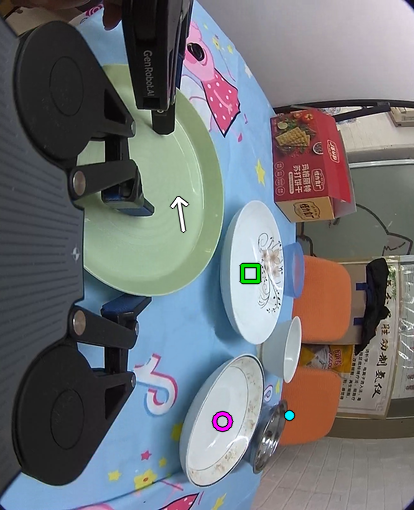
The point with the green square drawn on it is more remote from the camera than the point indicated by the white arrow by 6 in.
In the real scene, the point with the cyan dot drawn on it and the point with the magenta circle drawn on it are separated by 29 in, point to point.
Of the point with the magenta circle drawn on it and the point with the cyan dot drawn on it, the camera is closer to the point with the magenta circle drawn on it.
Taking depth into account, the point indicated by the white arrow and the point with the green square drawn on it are 7 in apart.
